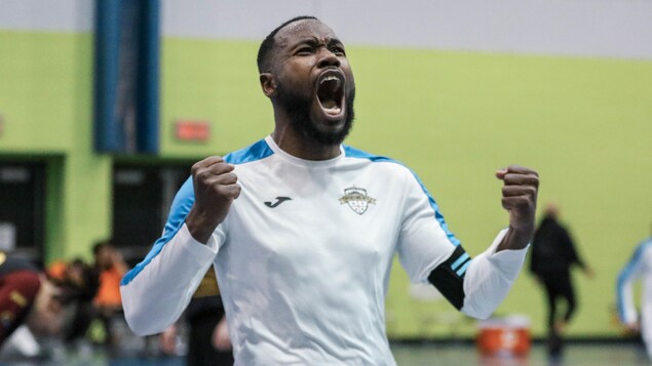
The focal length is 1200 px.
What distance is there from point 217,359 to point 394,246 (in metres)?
3.17

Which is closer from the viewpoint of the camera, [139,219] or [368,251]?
[368,251]

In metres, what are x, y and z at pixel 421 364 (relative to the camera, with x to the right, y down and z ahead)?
(1.22, 2.32, 15.27)

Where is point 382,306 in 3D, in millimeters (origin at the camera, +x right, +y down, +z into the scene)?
(186, 405, 3936)

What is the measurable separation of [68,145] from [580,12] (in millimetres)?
9266

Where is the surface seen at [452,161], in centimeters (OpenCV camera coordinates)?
(213, -36, 2019)

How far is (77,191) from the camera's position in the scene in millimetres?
18516

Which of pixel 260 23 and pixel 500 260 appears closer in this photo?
pixel 500 260

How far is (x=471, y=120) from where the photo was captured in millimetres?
20422

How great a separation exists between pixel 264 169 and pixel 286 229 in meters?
0.28

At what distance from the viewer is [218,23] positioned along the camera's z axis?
1934 cm

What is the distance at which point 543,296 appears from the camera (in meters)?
20.6

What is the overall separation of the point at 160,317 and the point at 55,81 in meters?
15.3

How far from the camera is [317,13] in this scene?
19953 millimetres

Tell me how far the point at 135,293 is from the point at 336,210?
704 mm

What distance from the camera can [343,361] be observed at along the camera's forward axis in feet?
12.2

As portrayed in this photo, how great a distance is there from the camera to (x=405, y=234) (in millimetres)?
4074

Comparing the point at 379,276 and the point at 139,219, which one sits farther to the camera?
the point at 139,219

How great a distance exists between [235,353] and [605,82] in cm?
1821

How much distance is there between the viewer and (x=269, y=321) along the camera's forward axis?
374cm

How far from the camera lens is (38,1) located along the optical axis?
723 inches
